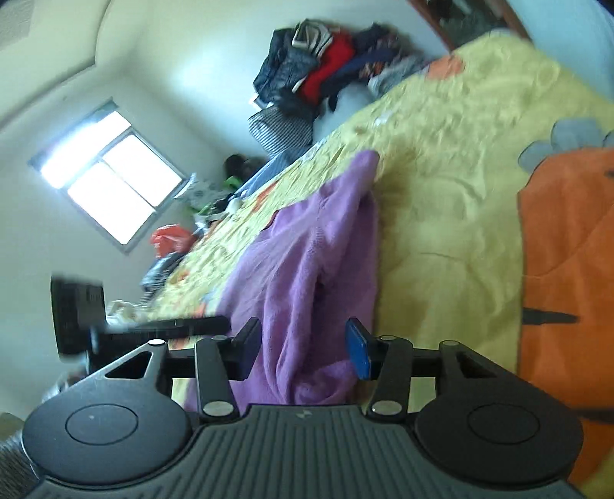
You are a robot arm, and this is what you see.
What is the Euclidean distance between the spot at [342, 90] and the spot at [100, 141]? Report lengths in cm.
It comes to 248.2 cm.
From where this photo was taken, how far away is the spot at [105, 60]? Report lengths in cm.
The spot at [105, 60] sits about 197.7 cm away.
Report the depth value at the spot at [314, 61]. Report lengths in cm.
Its depth is about 155.9 cm.
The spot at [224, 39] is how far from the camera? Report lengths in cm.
Around 203.8 cm.
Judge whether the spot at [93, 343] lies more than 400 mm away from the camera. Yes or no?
No
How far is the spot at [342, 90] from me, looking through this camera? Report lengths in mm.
Close to 1744 mm.
